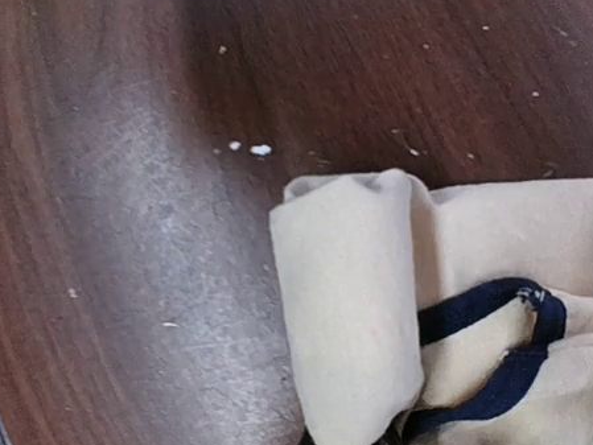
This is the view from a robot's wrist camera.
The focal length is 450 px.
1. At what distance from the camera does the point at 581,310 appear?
8.5 centimeters
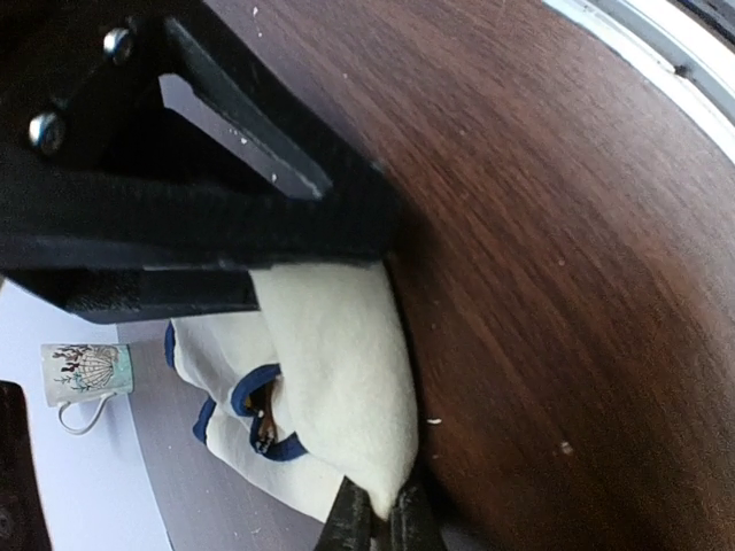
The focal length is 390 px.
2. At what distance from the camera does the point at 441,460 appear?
8.9 centimeters
